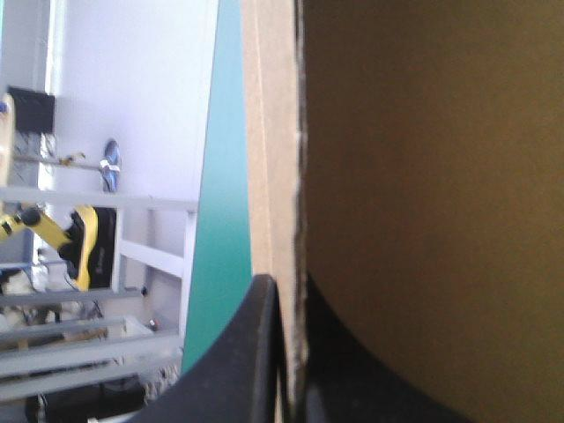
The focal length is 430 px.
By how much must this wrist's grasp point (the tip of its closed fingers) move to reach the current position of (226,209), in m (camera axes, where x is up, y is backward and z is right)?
(0.011, -0.341, -0.057)

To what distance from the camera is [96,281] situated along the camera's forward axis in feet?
6.984

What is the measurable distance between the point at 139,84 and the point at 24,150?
1.356 metres

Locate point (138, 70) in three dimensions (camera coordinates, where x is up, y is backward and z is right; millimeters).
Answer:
(641, -2339, -745)

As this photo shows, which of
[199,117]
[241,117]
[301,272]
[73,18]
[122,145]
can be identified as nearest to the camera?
[301,272]

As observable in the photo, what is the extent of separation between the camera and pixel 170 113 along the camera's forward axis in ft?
6.710

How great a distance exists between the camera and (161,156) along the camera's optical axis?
6.850 feet

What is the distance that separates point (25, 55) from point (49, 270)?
5.233 ft

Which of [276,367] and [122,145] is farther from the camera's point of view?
[122,145]

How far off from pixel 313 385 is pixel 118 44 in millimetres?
2827

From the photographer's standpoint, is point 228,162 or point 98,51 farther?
point 98,51

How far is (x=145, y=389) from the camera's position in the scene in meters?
2.095

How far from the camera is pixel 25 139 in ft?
10.232

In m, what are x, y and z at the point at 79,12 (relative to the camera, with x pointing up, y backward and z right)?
(1.288, -3.196, -1.441)

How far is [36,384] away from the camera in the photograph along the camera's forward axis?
4.794 feet

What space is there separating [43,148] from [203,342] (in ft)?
10.493

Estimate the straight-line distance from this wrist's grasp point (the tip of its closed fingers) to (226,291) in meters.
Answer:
0.343

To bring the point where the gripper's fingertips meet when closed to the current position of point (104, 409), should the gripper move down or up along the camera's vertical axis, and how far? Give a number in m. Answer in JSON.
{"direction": "down", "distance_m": 0.961}

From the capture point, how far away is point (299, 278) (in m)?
0.075

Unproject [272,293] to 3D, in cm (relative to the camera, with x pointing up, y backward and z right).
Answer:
(-2.4, -10.2, -0.1)

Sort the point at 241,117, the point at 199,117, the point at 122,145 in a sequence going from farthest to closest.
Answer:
the point at 122,145, the point at 199,117, the point at 241,117

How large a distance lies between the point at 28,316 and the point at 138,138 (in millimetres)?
1186

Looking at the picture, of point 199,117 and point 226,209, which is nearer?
point 226,209

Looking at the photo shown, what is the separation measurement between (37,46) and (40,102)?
0.465 meters

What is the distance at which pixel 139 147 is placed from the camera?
2.285m

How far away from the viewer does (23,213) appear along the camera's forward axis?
1958mm

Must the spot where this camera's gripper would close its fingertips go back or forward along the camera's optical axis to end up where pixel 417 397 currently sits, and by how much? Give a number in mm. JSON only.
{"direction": "back", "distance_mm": 57}
